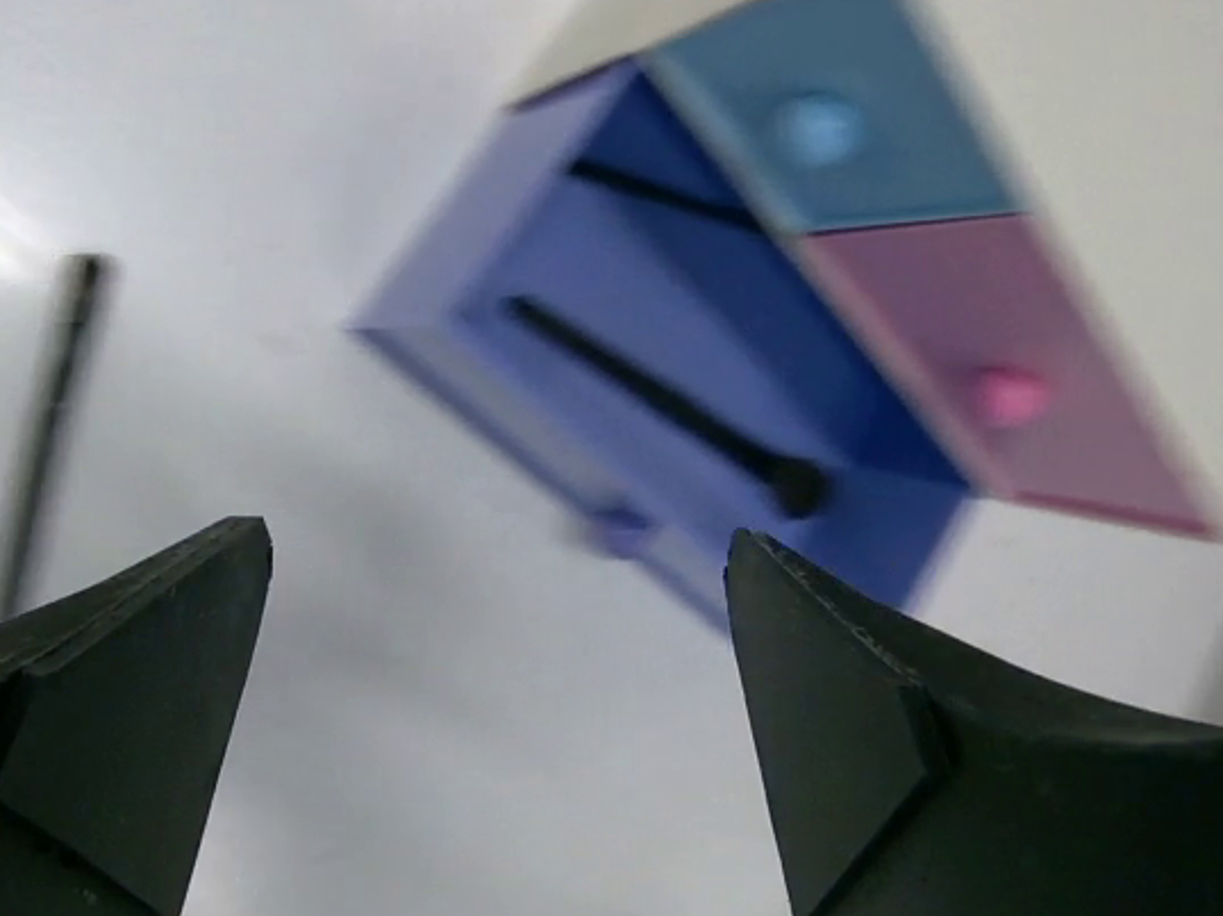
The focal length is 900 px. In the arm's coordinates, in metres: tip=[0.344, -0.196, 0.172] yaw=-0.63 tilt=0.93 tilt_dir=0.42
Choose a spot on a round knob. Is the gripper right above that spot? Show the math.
Round knob: pixel (1010, 394)
Going straight down, the gripper lands at: (238, 451)
Offset right in the image ≈ 0.195 m
Offset up in the image ≈ 0.019 m
Image right, in the arm's axes = (cos(yaw), sin(yaw)) = (cos(-0.63), sin(-0.63)) = (0.808, -0.589)
Image up, in the arm's axes = (-sin(yaw), cos(yaw)) = (0.589, 0.808)
Move = offset right * image right + offset up * image up = 0.195 * (0.808, -0.589) + 0.019 * (0.589, 0.808) = (0.169, -0.100) m
Target = tip + move = (0.344, -0.196) + (0.169, -0.100) = (0.513, -0.296) m
Distance to move = sqrt(0.169^2 + (-0.100)^2) = 0.196 m
Lined up (within 0.02 m)? 0.196 >= 0.02, so no
